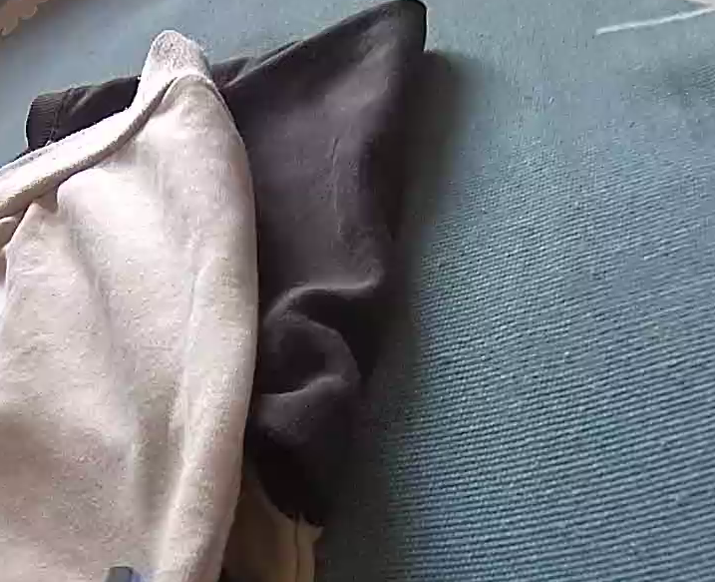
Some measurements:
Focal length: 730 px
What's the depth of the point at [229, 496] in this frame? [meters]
approx. 0.137 meters
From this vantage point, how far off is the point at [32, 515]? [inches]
approx. 6.2 inches
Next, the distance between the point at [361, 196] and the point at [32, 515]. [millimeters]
approx. 118 millimeters
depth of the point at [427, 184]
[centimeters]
approx. 21.4 centimeters
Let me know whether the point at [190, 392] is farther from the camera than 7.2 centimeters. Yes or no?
yes
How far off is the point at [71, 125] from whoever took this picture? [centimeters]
approx. 33.6 centimeters
